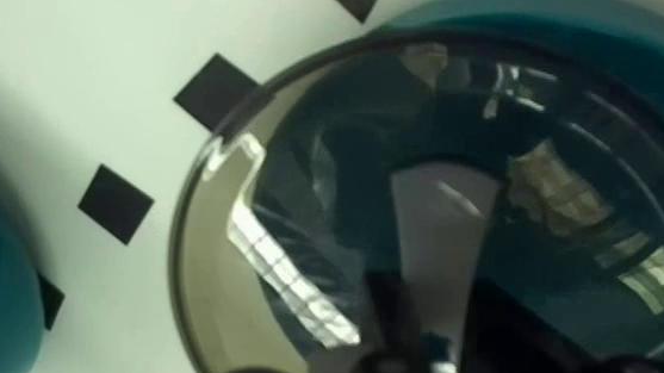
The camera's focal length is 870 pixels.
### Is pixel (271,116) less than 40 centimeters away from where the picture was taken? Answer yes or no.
yes

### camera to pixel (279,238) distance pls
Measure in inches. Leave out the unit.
7.1

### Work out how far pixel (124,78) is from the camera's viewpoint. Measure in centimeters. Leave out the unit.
22.0

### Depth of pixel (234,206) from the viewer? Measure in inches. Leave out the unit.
7.1

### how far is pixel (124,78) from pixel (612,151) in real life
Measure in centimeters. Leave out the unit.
11.9

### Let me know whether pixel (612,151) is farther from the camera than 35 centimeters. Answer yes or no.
no

